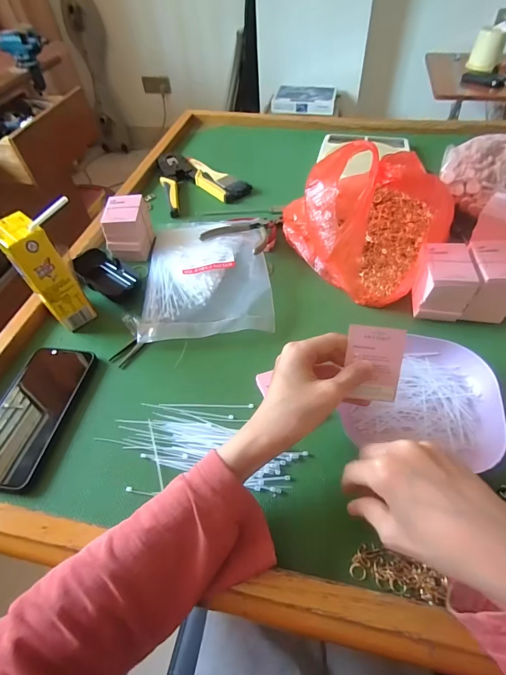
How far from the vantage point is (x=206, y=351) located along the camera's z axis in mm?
428

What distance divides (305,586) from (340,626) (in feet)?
0.106

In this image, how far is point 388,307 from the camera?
453mm

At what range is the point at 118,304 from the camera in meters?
0.478

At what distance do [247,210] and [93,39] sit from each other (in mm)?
1916

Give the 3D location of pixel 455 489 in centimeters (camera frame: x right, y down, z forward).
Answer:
(12.1, 9.1, 21.5)

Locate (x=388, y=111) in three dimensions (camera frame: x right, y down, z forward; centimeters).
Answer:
(65.9, -109.7, 177.7)

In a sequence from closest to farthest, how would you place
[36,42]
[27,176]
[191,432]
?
[191,432]
[27,176]
[36,42]

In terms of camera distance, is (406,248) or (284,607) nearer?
(284,607)

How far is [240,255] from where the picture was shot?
494mm

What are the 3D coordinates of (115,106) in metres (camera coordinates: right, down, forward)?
(-0.762, -1.277, 2.028)

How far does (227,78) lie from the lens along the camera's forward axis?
1850mm

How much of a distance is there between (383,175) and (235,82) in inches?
72.13

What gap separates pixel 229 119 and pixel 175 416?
69.4 cm

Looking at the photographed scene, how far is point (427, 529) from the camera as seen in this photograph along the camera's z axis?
0.689 ft

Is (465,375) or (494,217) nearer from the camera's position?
(465,375)

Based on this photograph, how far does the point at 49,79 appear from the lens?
1.802 m

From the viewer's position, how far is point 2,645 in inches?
8.43

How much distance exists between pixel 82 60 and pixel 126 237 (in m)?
1.968

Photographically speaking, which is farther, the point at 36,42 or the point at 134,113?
the point at 134,113

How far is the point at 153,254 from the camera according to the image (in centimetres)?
52.7

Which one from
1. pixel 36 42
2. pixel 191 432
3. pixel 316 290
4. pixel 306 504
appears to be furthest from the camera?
pixel 36 42

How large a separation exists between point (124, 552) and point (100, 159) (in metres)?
2.352
